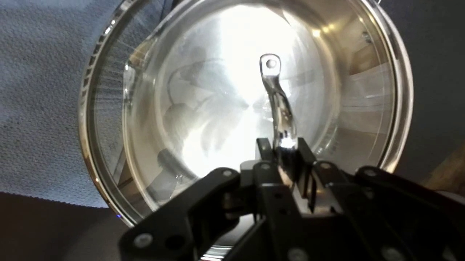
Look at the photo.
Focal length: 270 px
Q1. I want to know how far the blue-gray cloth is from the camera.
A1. The blue-gray cloth sits about 26.6 centimeters away.

